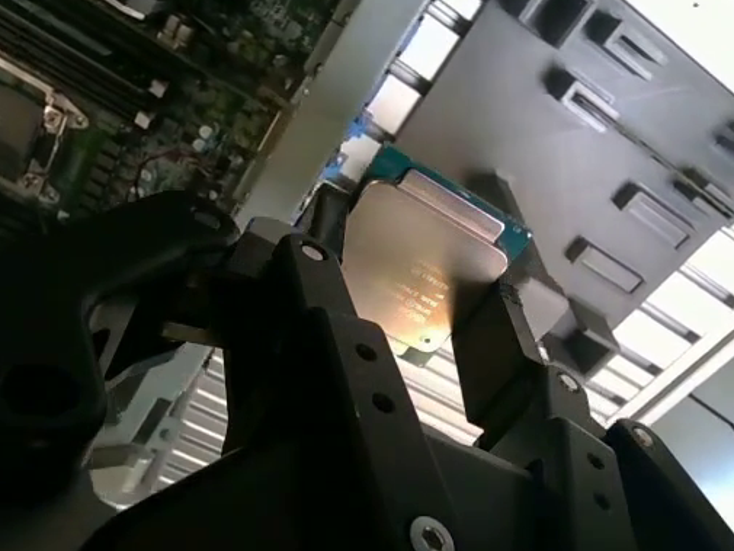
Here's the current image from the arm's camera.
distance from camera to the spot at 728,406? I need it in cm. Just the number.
47.7
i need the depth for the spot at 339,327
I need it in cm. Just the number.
8.9
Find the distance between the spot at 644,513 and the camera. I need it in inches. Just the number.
3.9
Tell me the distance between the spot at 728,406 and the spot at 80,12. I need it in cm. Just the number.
55.4
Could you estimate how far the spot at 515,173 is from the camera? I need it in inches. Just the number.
14.4
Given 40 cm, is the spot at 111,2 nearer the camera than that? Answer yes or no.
yes
